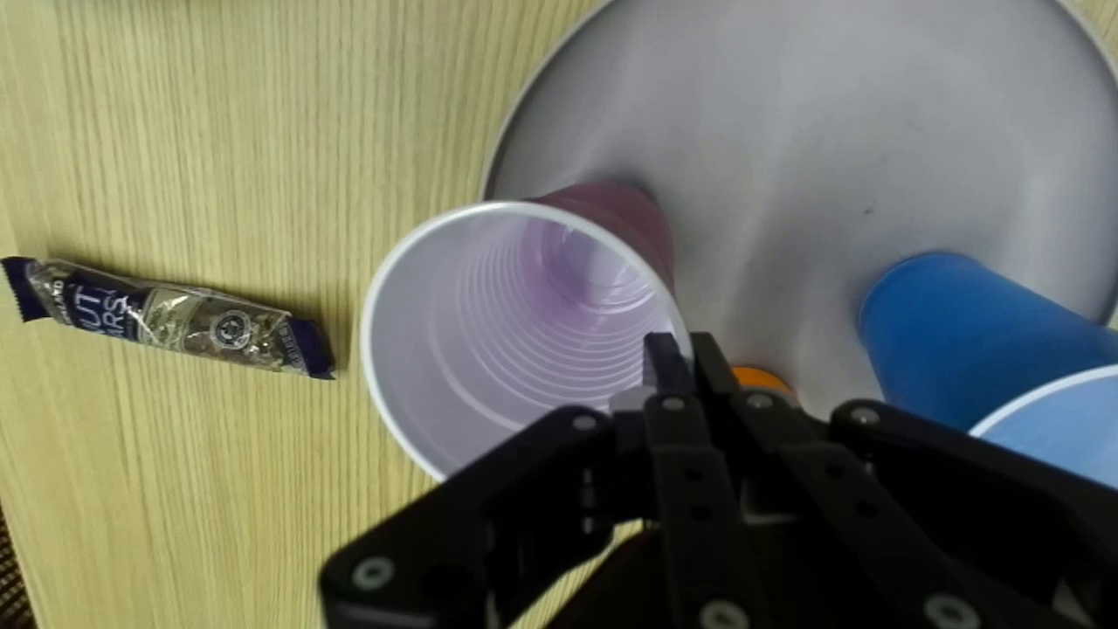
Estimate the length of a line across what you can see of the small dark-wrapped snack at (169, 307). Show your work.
Real size ~ 3.1 cm
Edge pixels: (161, 346), (174, 285)
Size in the image = sqrt((174 - 161)**2 + (346 - 285)**2) = 62 px
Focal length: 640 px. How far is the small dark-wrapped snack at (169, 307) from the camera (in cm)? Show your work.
Distance from the camera = focal length * real size / size in the image = 640 * 3.1 / 62 = 32.0 cm
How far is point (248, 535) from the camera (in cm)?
40.0
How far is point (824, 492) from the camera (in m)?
0.093
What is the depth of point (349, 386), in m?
0.342
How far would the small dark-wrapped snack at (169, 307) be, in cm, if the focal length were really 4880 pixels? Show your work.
Distance from the camera = focal length * real size / size in the image = 4880 * 3.1 / 62 = 244.0 cm
